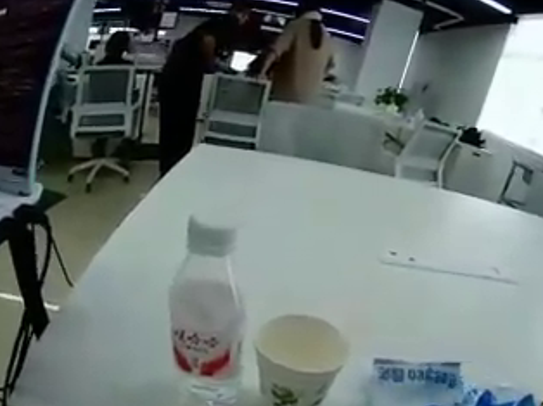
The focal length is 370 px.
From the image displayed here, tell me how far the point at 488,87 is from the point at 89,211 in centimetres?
468.1

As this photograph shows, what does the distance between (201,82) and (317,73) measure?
0.897 metres

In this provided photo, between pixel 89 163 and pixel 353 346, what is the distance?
10.547ft

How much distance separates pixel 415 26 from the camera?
5512 millimetres

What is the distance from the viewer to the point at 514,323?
0.455m

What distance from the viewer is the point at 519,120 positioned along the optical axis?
3.374 meters

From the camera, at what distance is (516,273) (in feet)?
2.078

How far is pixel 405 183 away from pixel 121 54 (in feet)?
8.918

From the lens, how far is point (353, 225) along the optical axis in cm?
72.1

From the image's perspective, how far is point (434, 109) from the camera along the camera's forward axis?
17.813 feet

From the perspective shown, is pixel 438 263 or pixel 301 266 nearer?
pixel 301 266

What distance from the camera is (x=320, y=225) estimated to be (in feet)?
2.272

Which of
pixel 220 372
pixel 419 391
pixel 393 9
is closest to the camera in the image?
pixel 220 372

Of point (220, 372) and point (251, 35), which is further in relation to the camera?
point (251, 35)

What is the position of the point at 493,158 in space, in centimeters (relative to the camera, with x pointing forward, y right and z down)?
(312.3, 212.9, -53.4)

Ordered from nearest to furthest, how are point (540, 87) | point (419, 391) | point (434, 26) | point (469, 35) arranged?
1. point (419, 391)
2. point (540, 87)
3. point (469, 35)
4. point (434, 26)

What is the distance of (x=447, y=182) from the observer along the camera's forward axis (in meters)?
3.098

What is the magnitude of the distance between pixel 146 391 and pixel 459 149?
344.4cm

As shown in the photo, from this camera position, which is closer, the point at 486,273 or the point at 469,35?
the point at 486,273

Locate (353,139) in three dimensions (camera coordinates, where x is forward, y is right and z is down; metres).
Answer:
(1.281, 0.283, -0.233)

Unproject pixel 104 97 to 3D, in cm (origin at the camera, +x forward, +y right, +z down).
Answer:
(264.4, -137.8, -87.9)

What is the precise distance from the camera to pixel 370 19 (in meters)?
5.717

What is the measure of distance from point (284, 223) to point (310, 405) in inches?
17.12
